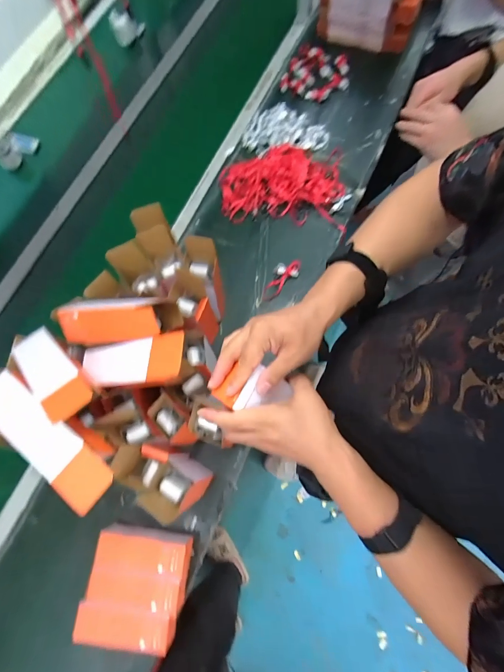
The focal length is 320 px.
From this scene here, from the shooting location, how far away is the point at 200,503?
0.660 m

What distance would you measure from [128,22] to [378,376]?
145.1 cm

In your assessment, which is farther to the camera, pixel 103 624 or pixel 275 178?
pixel 275 178

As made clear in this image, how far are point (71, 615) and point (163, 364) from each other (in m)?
0.607

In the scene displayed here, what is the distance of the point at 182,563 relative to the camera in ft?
1.857

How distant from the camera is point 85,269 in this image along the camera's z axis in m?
1.049

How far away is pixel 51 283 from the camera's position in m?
1.014

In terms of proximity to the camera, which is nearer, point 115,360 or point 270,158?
point 115,360

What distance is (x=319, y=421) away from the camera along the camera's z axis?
357mm

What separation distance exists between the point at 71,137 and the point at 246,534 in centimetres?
162.3

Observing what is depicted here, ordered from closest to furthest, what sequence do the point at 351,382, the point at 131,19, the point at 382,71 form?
the point at 351,382
the point at 382,71
the point at 131,19

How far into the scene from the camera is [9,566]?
59.8 cm

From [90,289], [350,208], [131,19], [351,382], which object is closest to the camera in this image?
[351,382]

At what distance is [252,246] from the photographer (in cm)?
91.1

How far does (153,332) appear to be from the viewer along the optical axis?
46.3cm

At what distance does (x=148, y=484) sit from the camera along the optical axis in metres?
0.519

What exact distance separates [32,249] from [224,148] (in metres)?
0.635

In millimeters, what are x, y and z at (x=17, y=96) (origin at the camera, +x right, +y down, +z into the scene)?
(-750, -752, 1061)

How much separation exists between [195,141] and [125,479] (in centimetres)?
171.0

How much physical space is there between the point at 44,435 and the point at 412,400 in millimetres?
477

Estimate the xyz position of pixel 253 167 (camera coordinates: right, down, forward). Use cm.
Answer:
(0.4, -46.9, 93.9)

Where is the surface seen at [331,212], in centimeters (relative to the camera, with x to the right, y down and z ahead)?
(21.5, -32.6, 89.6)
